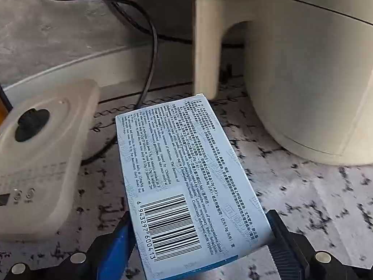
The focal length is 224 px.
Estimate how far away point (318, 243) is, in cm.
14.2
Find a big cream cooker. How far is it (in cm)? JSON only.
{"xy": [344, 43], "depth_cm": 10.1}
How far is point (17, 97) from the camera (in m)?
0.285
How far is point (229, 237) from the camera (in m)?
0.096
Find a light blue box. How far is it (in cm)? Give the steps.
Pixel: (185, 185)
Endpoints: (127, 202), (244, 171)
Size in the image = √((244 - 127)² + (202 - 171)²) = 121 px
Real size ≈ 6.2 cm
Depth = focal length × real size / size in the image = 224 × 6.2 / 121 = 11.5 cm
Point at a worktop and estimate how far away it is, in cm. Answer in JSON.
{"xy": [360, 214], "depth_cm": 15.0}
